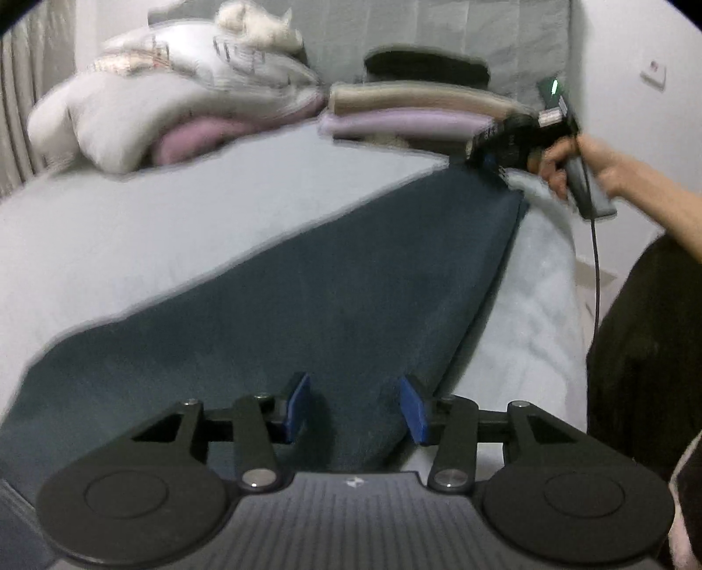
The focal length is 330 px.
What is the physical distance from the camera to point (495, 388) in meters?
0.195

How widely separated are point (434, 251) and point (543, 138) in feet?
0.775

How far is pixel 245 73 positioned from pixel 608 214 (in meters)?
0.746

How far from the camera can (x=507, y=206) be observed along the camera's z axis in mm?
344

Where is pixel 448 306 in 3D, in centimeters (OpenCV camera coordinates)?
(6.4, 0.1, 21.5)

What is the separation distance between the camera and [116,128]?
18.47 inches

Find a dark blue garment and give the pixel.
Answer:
(329, 285)

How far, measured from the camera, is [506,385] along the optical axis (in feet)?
0.647

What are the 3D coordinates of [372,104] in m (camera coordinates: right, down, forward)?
(0.036, -0.374, 0.529)

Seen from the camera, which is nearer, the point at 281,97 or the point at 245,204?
the point at 245,204

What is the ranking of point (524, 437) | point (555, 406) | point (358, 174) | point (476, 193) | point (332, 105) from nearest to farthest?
point (524, 437), point (555, 406), point (476, 193), point (358, 174), point (332, 105)

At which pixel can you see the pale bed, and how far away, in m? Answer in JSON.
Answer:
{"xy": [132, 228], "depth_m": 0.353}

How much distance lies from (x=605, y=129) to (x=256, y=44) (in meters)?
0.991

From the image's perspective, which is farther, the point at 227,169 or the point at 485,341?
the point at 227,169

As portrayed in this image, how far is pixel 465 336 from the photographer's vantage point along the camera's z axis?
227mm

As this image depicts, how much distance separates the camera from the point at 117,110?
0.459 metres

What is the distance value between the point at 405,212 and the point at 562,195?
0.668 feet

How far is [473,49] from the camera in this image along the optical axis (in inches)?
23.74

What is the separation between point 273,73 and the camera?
65.5cm
